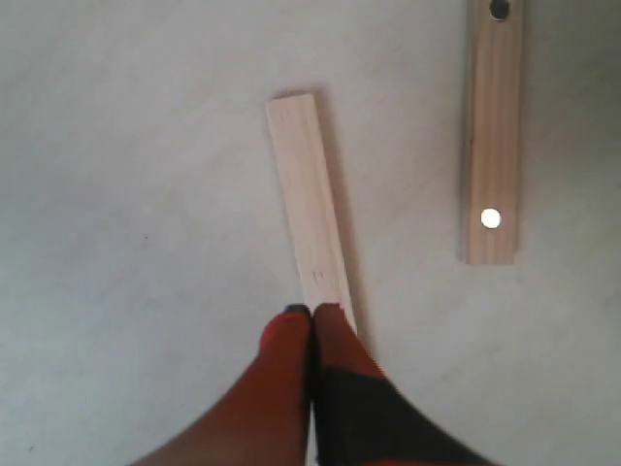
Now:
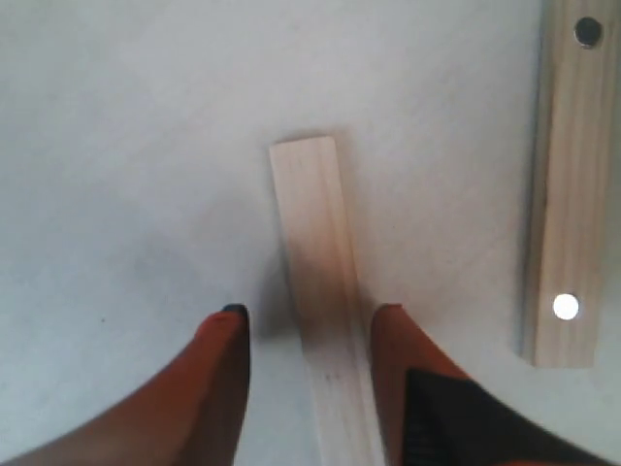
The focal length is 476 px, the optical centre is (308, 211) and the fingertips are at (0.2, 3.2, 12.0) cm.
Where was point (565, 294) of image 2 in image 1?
[489, 209]
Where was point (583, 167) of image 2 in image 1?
[500, 114]
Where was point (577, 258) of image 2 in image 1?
[498, 181]
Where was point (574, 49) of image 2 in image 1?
[490, 23]
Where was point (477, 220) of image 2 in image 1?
[423, 156]
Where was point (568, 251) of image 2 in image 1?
[490, 176]
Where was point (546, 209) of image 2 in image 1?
[473, 146]
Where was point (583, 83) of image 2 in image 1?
[497, 49]
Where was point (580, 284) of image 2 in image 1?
[501, 201]
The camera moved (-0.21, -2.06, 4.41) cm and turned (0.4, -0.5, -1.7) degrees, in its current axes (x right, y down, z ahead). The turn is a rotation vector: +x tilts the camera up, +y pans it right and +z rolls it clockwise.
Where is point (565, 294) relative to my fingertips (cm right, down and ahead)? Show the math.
Match in image 1: (489, 209)
Lens distortion: small
Corrected for the turn = (489, 209) rotated by (-0.4, 0.5, 1.7) degrees = (494, 218)
Shift in y = 218 - 294 = -76 px
Pixels from centre = 218 - 211 = 7 px
Depth = (focal length * move down - pixels from centre * move ahead) / shift = (476 * (-2.06) - 7 * 4.41) / (-76) = (-980.56 - 30.87) / (-76) = -1011.43 / (-76) = 13.3 cm
Right of the camera = (x - centre x) * depth / focal length = (565 - 308) * 13.3 / 476 = 7.2 cm
Down from the camera = (y - centre y) * depth / focal length = (294 - 211) * 13.3 / 476 = 2.3 cm
Offset = (right, down, depth) - fingertips = (7.2, 2.3, 13.3) - (0.2, 3.2, 12.0) = (7.0, -0.9, 1.3) cm
Would closing now pinch that exact spot? no
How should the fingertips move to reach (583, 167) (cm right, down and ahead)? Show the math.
Match in image 1: (500, 114)
Lens distortion: small
Corrected for the turn = (500, 114) rotated by (-0.4, 0.5, 1.7) degrees = (507, 123)
Shift in x = 507 - 583 = -76 px
Pixels from centre = 507 - 308 = 199 px
Depth = (focal length * move right - pixels from centre * move ahead) / shift = (476 * (-0.21) - 199 * 4.41) / (-76) = (-99.96 - 877.59) / (-76) = -977.55 / (-76) = 12.9 cm
Right of the camera ~ 7.3 cm
Down from the camera ~ -1.2 cm
Offset = (right, down, depth) - fingertips = (7.3, -1.2, 12.9) - (0.2, 3.2, 12.0) = (7.1, -4.4, 0.9) cm
Would closing now pinch that exact spot? no
